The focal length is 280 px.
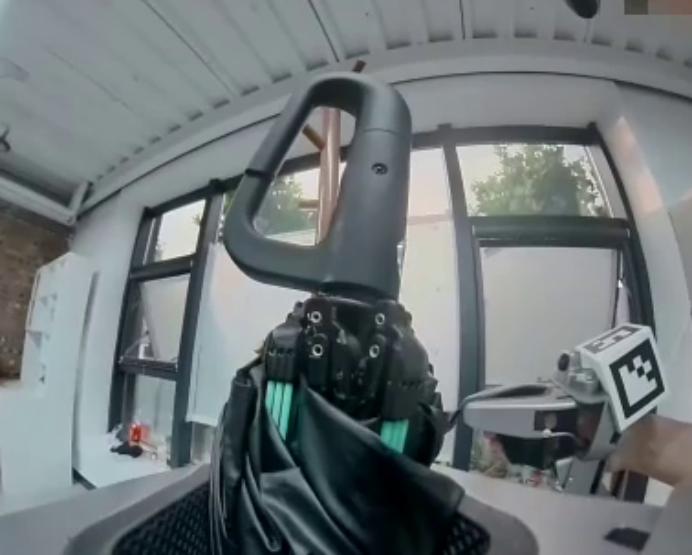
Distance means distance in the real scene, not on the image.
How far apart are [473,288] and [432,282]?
20.4 cm

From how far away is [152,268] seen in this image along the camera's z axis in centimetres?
201.8

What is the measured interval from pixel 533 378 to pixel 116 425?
3.044 meters

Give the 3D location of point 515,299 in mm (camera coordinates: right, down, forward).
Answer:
(845, 85, 1302)

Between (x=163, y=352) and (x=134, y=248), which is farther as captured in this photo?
(x=134, y=248)

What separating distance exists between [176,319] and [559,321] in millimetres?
2450

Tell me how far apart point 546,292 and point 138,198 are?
3.164 metres

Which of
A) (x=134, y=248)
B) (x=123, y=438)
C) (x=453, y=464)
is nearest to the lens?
(x=453, y=464)

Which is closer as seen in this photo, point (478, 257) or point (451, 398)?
point (451, 398)

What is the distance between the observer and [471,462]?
1069 millimetres

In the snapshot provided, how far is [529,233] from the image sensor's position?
51.05 inches

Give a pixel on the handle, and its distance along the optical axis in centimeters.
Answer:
[326,173], 44.1 centimeters

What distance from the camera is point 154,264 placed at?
79.89 inches

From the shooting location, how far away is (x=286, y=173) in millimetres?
1920

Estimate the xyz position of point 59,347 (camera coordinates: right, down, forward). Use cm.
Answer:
(-212.2, 42.7, 136.9)

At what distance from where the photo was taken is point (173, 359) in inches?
69.25

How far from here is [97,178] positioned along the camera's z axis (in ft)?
7.123

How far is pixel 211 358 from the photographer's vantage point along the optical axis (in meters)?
1.648
